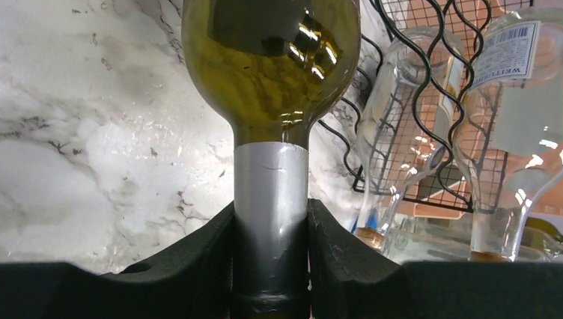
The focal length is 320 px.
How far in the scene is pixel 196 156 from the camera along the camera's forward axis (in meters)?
0.219

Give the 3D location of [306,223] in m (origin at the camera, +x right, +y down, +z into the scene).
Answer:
(0.009, 0.024, 0.121)

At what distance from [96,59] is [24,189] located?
0.234ft

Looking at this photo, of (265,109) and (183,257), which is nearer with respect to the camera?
(183,257)

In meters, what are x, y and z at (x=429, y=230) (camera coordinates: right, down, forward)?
(0.305, 0.146, 0.656)

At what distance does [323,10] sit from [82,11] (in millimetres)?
122

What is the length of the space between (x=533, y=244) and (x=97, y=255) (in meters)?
0.606

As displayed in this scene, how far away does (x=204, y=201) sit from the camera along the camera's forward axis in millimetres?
227

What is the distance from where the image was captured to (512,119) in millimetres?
243

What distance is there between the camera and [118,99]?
177 millimetres

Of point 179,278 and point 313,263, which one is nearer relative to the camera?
point 179,278

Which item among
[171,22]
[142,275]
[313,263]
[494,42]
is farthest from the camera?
[494,42]

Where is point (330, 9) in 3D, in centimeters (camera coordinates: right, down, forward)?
(1.8, -5.4, 11.6)

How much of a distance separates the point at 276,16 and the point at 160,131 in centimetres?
11.9

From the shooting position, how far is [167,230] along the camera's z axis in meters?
0.208

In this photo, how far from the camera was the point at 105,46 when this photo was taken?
0.169m

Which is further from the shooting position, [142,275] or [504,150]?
[504,150]

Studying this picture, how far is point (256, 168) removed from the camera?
11.7cm

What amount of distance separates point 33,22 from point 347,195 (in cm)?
31.8

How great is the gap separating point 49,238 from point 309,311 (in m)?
0.134

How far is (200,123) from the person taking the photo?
0.714ft

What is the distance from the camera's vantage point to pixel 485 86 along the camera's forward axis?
0.267m

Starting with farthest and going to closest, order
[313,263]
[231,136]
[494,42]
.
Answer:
[494,42] > [231,136] > [313,263]
